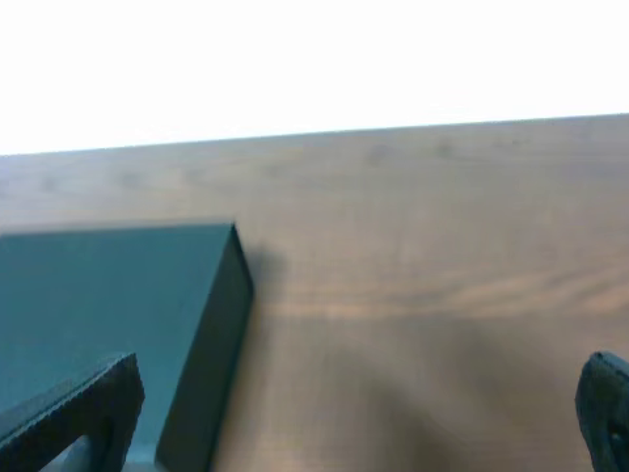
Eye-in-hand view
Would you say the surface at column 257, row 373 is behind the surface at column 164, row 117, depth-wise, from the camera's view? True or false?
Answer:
False.
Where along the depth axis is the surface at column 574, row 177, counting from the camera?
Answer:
It's roughly 47 centimetres from the lens.
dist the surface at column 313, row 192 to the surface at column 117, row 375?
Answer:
Around 43 centimetres.
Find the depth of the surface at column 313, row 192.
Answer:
It's about 50 centimetres away.
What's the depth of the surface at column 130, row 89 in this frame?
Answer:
It's 60 centimetres away.
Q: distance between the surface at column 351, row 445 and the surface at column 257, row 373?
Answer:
The distance is about 9 centimetres.
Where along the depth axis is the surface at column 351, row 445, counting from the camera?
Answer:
About 28 centimetres from the camera.
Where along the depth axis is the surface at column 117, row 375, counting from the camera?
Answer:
The surface at column 117, row 375 sits about 9 centimetres away.
